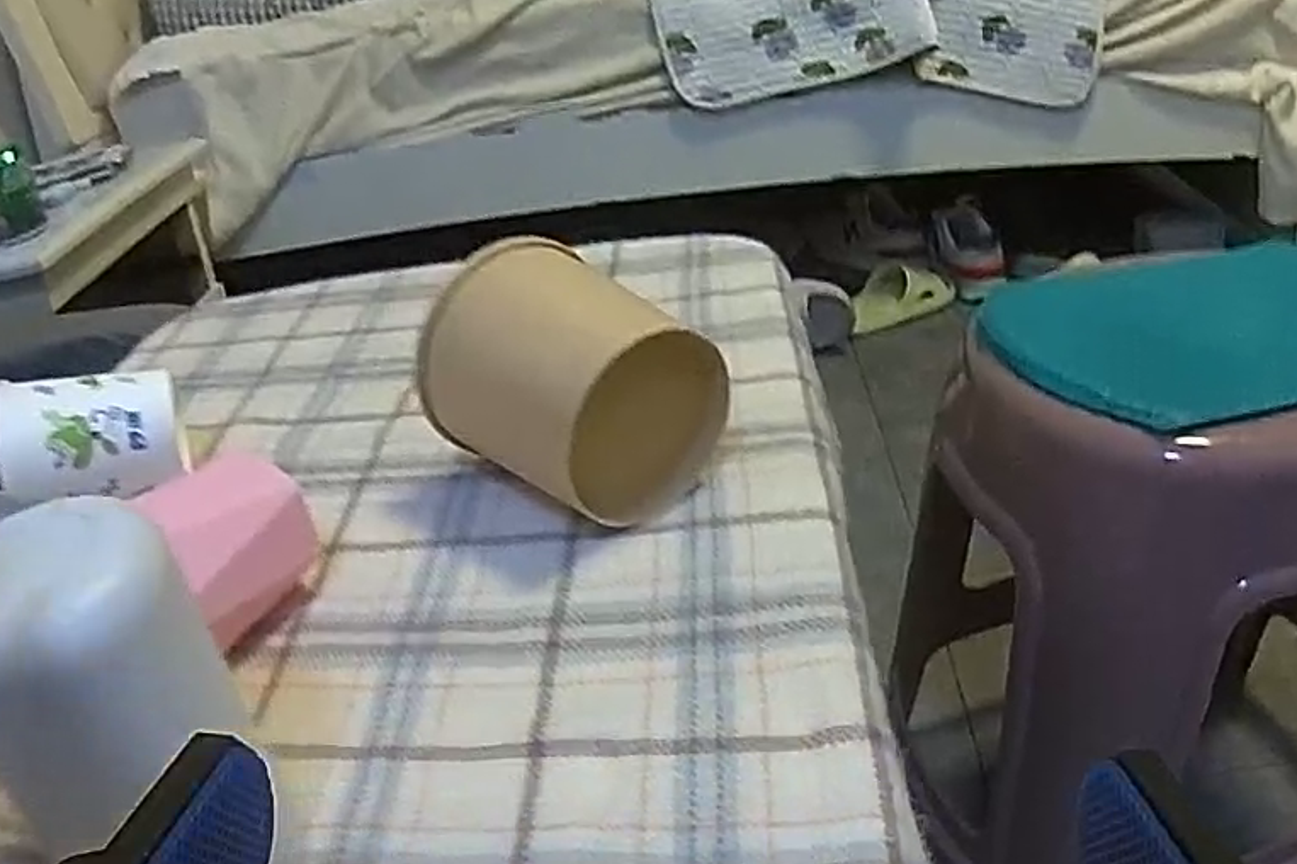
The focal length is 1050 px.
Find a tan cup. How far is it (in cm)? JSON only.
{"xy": [541, 361], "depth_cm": 34.4}
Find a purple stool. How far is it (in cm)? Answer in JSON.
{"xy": [1155, 551], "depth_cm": 47.6}
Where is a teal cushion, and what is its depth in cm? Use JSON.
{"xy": [1211, 337], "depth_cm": 53.5}
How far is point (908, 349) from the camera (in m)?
1.579
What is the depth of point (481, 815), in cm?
26.1
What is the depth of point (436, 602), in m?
0.345
